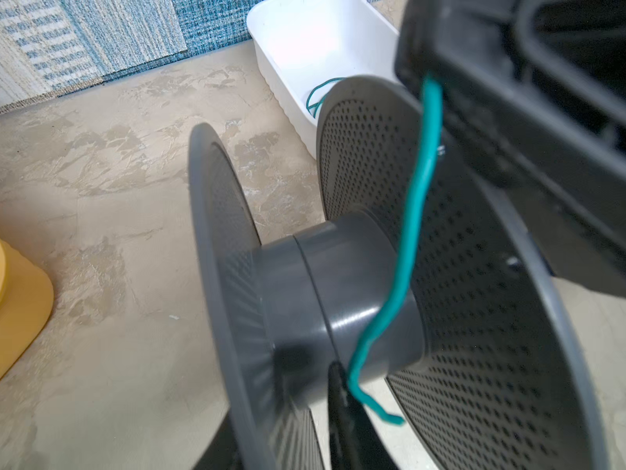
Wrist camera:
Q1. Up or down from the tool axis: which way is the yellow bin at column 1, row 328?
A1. It's down.

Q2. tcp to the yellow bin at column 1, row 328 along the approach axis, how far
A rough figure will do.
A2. 8 cm more.

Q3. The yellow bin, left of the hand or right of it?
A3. Left, that's it.

